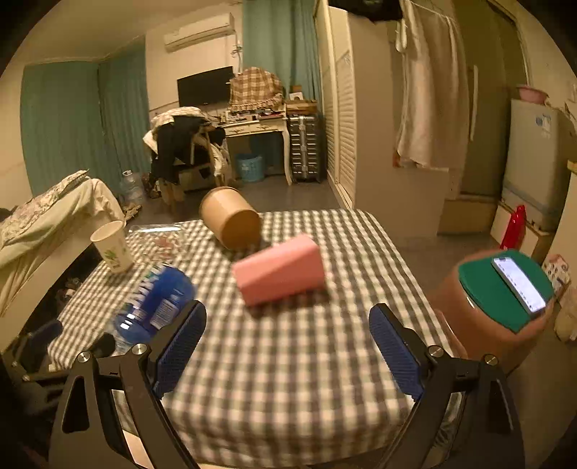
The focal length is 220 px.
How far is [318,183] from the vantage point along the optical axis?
7.306 ft

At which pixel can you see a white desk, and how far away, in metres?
(252, 128), 1.955 metres

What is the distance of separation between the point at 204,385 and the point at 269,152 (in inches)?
98.82

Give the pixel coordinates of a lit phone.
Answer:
[519,285]

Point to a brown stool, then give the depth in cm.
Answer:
(469,325), 25.6 cm

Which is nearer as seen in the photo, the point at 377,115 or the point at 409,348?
the point at 409,348

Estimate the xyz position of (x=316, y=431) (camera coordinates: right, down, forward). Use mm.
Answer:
(21, 149, 126)

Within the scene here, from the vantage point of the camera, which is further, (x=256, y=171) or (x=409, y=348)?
(x=256, y=171)

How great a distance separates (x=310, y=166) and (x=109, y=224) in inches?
80.93

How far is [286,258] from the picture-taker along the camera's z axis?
236 millimetres

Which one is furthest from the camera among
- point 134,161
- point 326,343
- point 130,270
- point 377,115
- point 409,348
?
point 134,161

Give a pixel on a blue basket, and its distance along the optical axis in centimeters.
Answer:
[250,168], 233.7 centimeters

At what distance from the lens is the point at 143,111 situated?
86.51 inches

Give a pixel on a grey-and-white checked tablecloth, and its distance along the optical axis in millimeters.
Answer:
(289, 361), 186 millimeters

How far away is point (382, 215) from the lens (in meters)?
1.180

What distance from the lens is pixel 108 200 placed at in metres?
1.152

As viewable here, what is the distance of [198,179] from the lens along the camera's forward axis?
7.192 feet

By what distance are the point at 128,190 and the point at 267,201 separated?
1.760 meters

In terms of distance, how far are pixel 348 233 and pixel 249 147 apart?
2377 mm

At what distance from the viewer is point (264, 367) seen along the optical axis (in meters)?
0.181

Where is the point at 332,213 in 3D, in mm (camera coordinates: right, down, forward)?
(86, -57, 432)

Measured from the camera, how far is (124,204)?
7.005 ft
